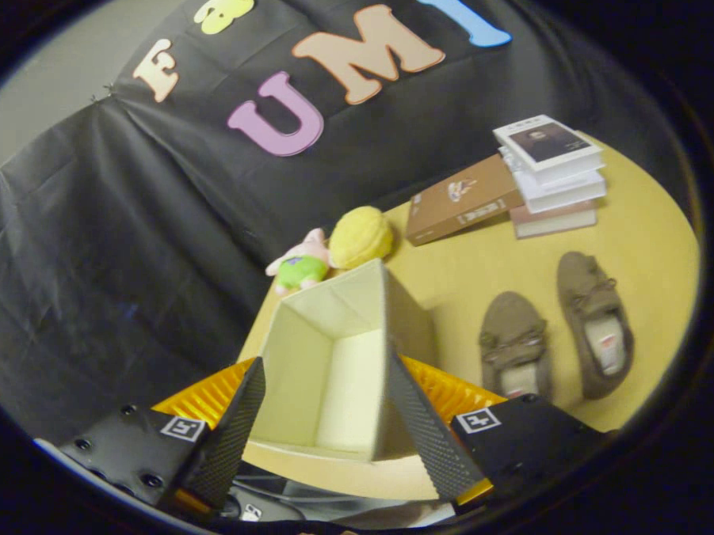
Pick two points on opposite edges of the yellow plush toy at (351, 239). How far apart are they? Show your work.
True size ≈ 16.4 cm
Opposite edges: (328, 248), (389, 225)
Apparent size = √((389 − 328)² + (248 − 225)²) = 65 px
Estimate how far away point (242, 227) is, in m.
1.110
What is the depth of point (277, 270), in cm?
74.2
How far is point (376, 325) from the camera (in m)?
0.442
